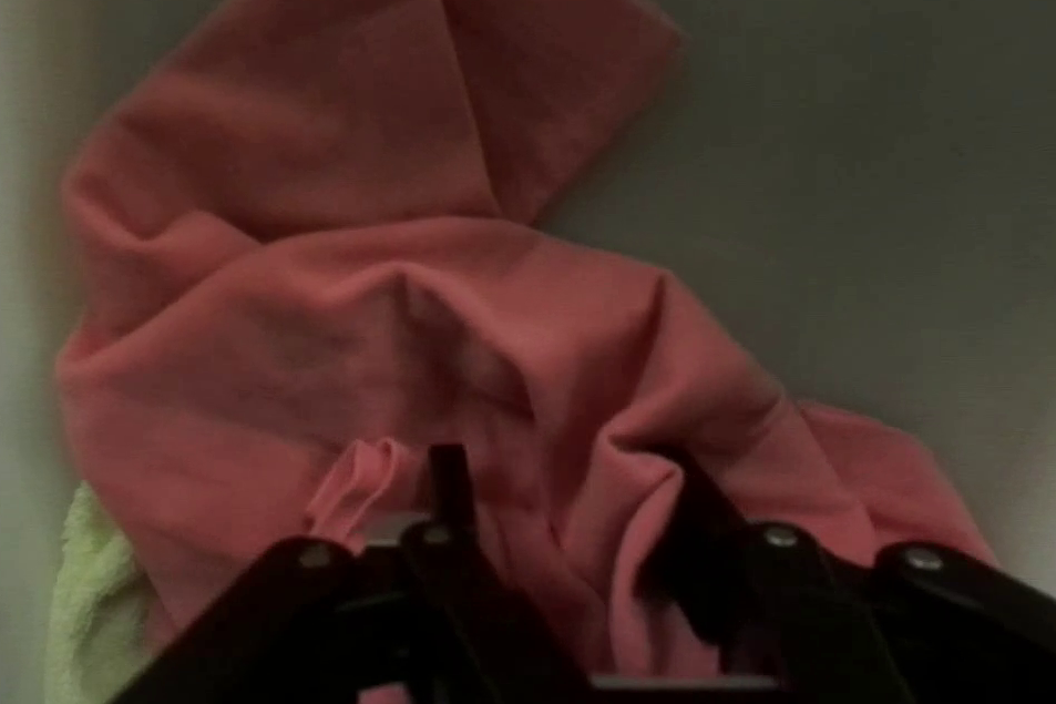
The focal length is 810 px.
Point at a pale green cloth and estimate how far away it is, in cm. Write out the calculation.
Pixel: (93, 614)
Endpoints: (49, 615), (148, 620)
Span in the image = √((148 - 49)² + (620 - 615)²) = 99 px
Real span ≈ 2.3 cm
Depth = focal length × real span / span in the image = 810 × 2.3 / 99 = 18.8 cm
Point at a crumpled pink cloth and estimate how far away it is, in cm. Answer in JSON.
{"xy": [320, 328], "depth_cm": 15.5}
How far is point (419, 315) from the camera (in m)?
0.155
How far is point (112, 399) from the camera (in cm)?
16.3
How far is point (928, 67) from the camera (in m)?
0.145
